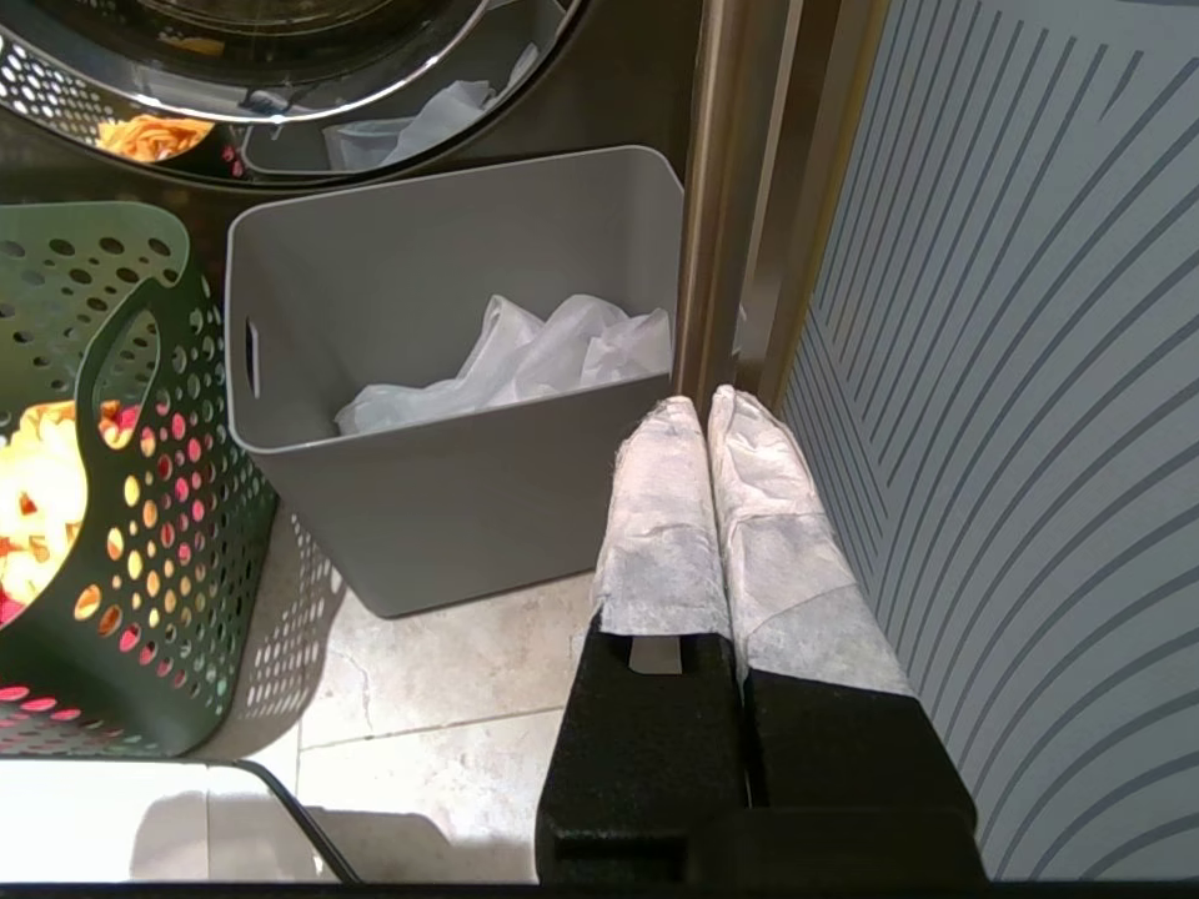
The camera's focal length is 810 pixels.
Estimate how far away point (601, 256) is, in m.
0.780
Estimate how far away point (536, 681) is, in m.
0.730
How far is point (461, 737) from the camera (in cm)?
69.9
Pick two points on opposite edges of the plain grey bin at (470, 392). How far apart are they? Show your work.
Actual size: about 36.9 cm
Edges: (435, 177), (502, 589)
Apparent size = sqrt((502 - 435)^2 + (589 - 177)^2) = 417 px
